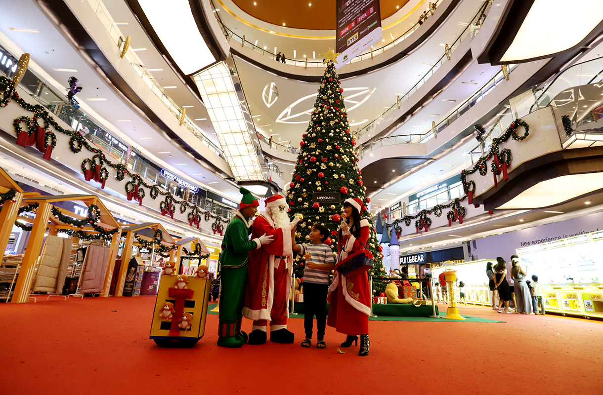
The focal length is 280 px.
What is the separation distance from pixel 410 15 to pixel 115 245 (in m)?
22.1

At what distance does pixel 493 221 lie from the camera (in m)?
12.4

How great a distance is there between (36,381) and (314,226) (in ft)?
7.25

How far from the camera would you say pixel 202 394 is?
1.34m

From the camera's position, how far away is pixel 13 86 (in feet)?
22.0

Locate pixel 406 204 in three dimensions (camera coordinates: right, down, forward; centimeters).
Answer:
(691, 47, 1864)

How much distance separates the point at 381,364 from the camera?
2.06 meters

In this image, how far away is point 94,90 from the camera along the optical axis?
36.1 feet

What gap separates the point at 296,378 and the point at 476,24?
1467 centimetres

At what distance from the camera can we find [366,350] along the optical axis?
2.34 metres

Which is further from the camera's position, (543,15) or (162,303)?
(543,15)

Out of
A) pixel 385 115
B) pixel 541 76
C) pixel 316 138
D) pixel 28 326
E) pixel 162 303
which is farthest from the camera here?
pixel 385 115

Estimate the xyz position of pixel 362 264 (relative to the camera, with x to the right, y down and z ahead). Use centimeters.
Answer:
(51, 57, 240)

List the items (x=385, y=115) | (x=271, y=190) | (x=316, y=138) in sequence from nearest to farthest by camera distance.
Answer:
1. (x=316, y=138)
2. (x=271, y=190)
3. (x=385, y=115)

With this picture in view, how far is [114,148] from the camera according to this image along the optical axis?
12375mm

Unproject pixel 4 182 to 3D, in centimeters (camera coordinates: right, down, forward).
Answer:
(-527, -27, 503)

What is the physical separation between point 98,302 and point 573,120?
1096cm

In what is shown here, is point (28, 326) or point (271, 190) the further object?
point (271, 190)

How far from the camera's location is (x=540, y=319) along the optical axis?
20.2 ft

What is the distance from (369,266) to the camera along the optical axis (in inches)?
96.1

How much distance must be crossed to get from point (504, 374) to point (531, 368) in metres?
0.38

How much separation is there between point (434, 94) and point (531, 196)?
31.2 feet
